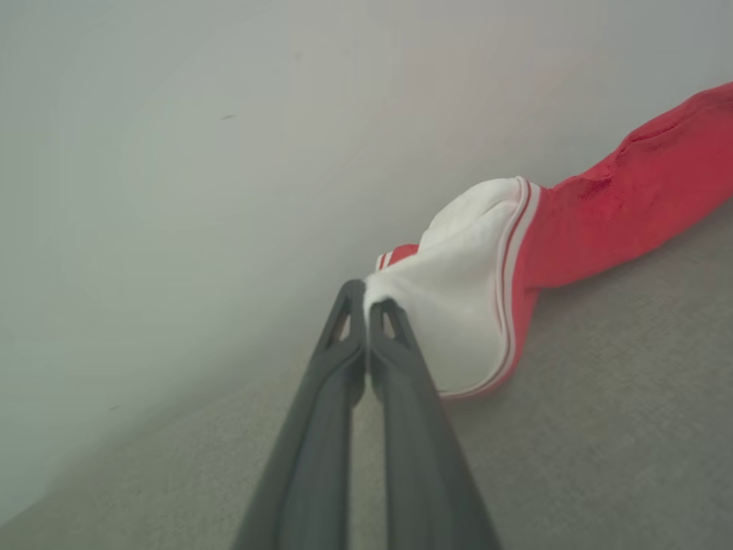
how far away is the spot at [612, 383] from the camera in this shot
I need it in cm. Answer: The spot at [612, 383] sits about 20.3 centimetres away.
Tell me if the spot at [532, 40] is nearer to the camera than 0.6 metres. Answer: Yes.
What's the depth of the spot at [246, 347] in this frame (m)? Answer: The camera is 0.472 metres from the spot at [246, 347].
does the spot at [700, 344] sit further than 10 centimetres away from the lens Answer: Yes.
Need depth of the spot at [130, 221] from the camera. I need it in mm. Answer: It's about 362 millimetres away.
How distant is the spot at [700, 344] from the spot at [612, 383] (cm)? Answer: Best guess: 5.8 centimetres.
